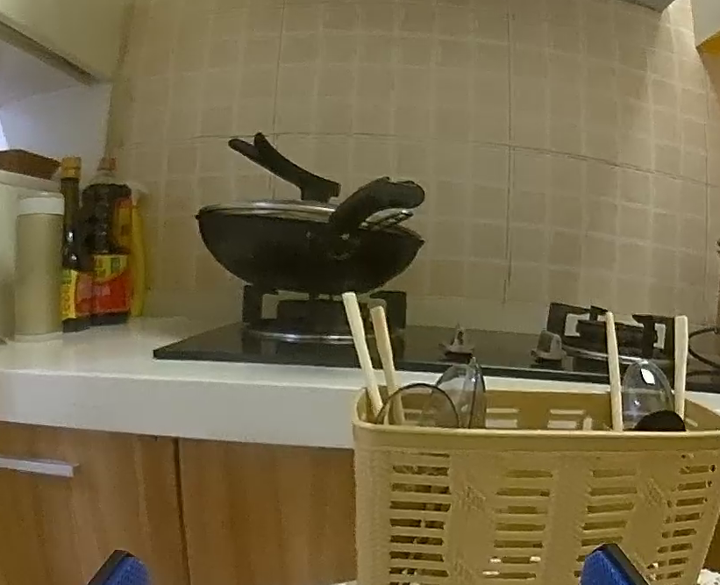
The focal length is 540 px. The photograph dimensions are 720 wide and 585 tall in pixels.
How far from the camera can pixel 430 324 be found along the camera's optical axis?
1013mm

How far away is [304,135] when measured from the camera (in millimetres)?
1013

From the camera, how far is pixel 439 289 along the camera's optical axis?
1.01 meters

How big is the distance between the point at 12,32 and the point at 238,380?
0.77 m

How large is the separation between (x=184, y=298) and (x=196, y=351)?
1.779ft

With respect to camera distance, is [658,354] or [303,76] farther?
[303,76]

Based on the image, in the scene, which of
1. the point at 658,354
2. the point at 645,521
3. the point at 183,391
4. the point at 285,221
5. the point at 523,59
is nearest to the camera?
the point at 645,521

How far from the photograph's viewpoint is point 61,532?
17.63 inches

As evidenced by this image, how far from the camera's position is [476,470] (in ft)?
0.68

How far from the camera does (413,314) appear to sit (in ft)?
3.32

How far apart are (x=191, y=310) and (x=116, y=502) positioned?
2.018 ft

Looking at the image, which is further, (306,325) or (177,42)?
(177,42)

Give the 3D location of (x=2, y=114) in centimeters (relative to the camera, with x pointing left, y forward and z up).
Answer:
(81.6, 101.3, 46.2)

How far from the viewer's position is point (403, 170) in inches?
39.64

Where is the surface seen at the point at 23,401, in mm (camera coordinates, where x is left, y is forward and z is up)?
(319, 431, -87)

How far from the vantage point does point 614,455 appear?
201mm

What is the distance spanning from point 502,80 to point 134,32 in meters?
0.78

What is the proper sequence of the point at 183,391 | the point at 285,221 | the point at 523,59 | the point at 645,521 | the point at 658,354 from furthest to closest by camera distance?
the point at 523,59 → the point at 658,354 → the point at 285,221 → the point at 183,391 → the point at 645,521

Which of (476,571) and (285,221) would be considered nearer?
(476,571)

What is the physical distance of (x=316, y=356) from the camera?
53.0cm

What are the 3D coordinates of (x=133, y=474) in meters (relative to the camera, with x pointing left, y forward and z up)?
(0.208, 0.441, -0.158)

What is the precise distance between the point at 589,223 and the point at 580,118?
0.707 ft

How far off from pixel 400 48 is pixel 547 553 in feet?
3.27
